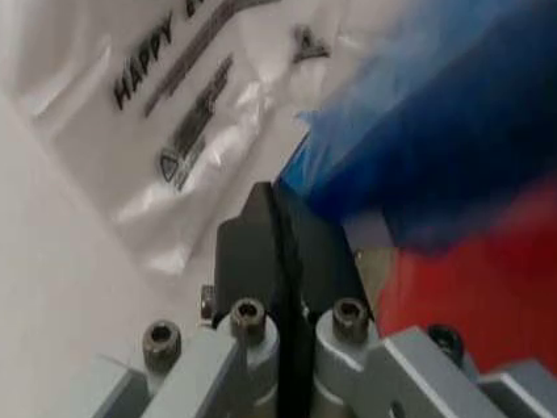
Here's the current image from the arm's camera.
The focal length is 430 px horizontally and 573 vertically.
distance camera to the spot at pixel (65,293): 32.4 centimeters
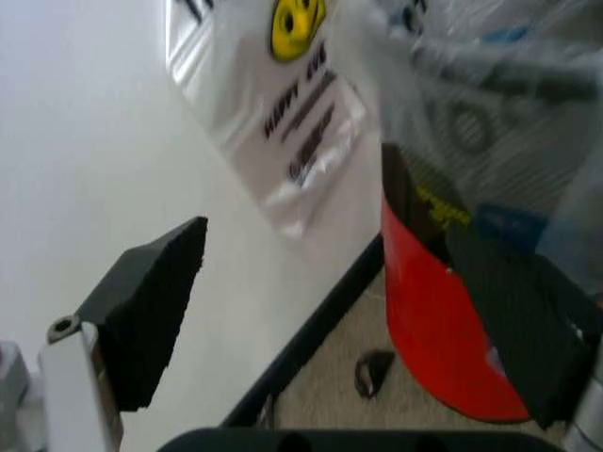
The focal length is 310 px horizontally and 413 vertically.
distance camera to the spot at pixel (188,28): 32.4 centimeters
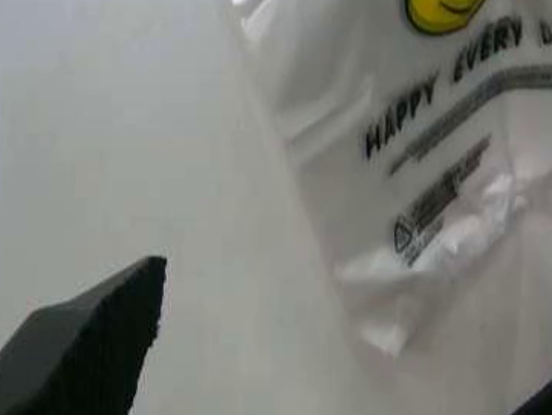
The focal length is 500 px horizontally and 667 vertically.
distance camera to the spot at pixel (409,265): 37.8 centimeters
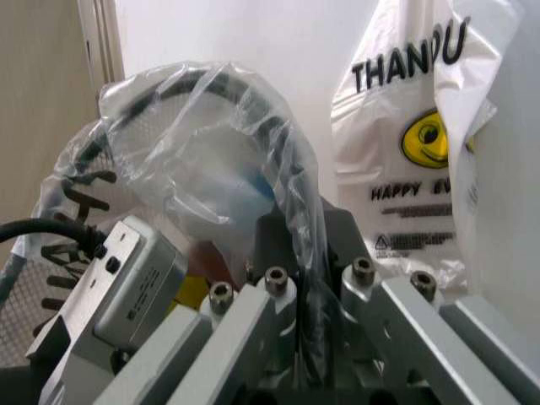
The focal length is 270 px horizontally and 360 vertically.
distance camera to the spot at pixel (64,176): 17.8 centimeters
